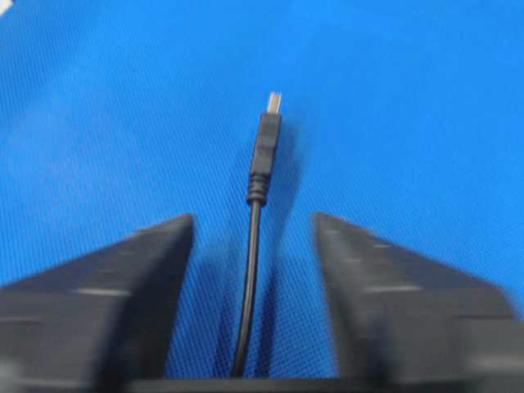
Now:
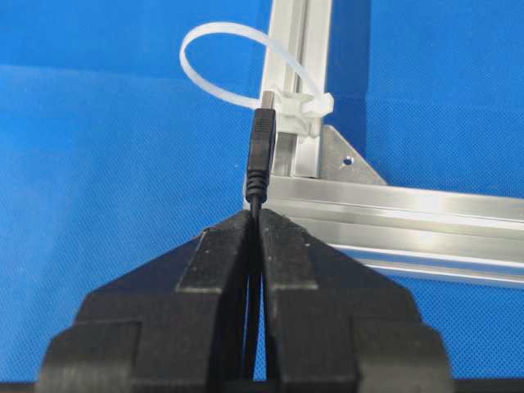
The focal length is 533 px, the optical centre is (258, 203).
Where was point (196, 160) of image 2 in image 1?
out of view
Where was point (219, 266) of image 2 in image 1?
on the gripper
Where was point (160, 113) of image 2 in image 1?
out of view
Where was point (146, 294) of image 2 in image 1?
on the gripper
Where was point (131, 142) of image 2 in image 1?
out of view
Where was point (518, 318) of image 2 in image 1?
out of view
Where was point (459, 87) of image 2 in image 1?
out of view
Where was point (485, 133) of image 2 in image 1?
out of view
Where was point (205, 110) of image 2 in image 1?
out of view
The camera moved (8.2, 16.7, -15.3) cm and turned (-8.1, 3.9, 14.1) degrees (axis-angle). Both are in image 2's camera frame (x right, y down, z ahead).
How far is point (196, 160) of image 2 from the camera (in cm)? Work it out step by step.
Same point in image 1: out of view, so can't triangulate
Depth: about 25.7 cm
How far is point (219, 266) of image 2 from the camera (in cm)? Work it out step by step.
Same point in image 1: it moves with the camera, so can't triangulate
Depth: about 9.6 cm
